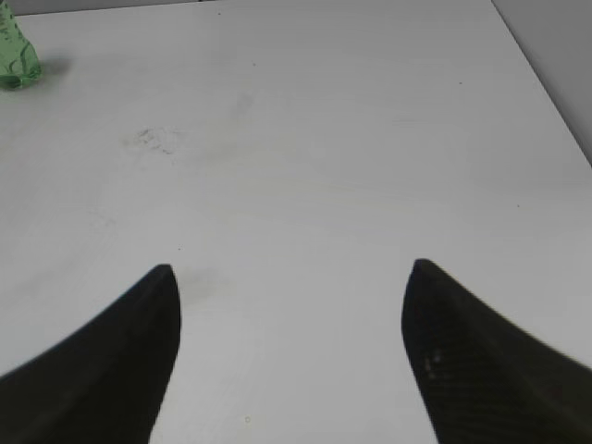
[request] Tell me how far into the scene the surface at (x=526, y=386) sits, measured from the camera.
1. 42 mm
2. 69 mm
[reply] 2.
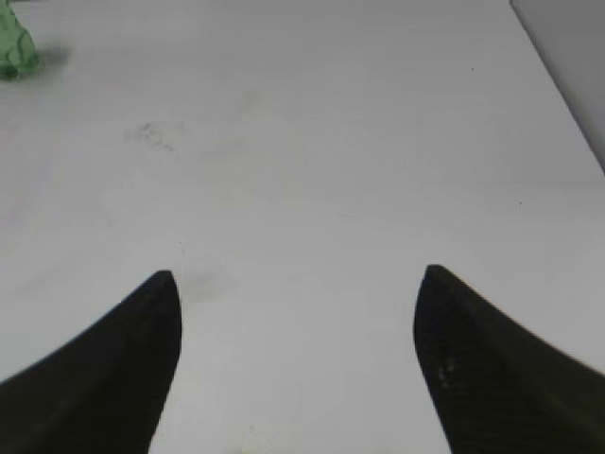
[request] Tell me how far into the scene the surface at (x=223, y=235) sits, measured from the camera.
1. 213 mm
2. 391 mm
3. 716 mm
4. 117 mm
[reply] 2.
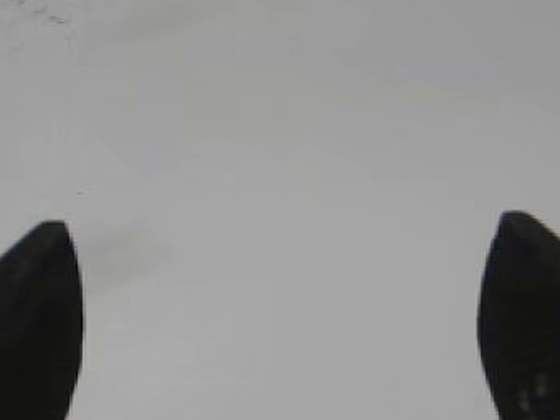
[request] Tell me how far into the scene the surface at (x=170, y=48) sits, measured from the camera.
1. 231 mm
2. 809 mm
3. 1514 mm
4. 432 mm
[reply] 4.
